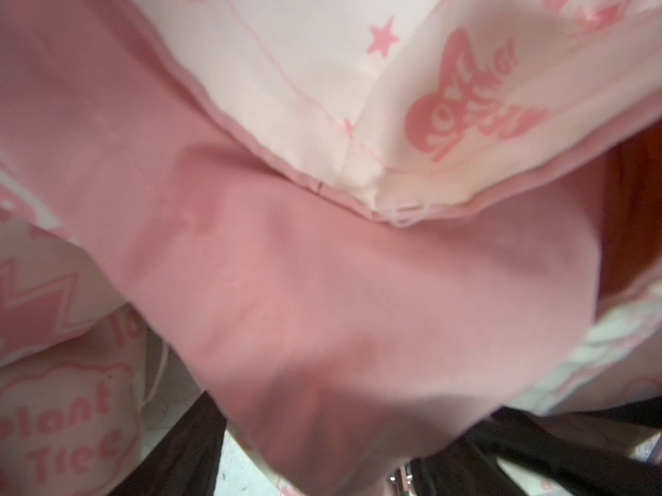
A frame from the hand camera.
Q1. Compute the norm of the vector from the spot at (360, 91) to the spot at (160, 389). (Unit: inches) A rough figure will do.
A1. About 5 inches

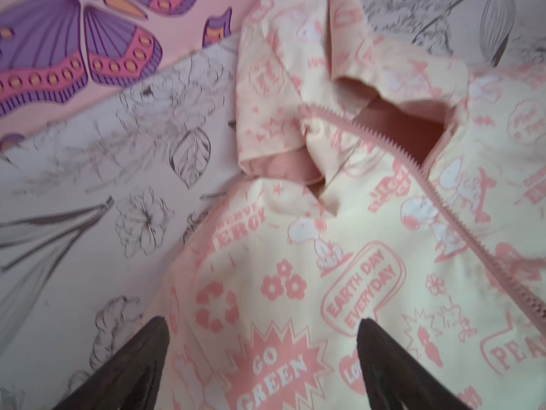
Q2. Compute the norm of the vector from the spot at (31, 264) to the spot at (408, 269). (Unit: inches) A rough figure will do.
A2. About 13 inches

